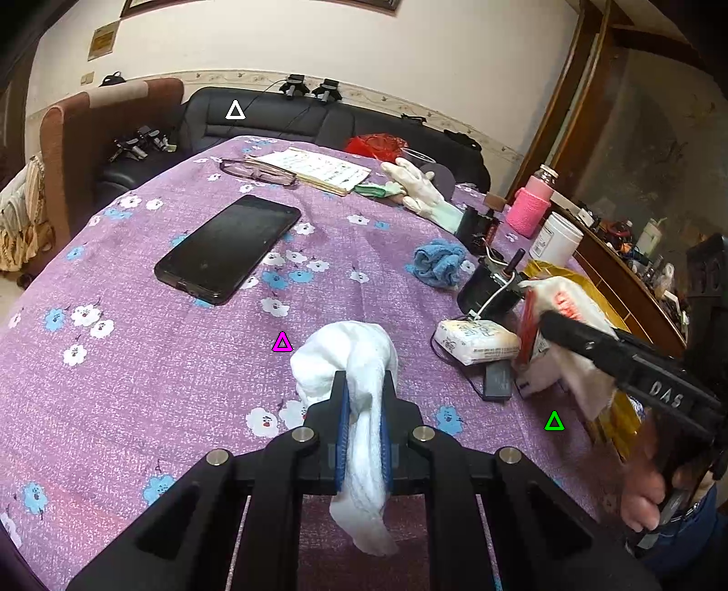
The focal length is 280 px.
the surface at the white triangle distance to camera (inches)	42.2
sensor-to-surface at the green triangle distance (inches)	7.7
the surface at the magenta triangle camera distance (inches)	7.1
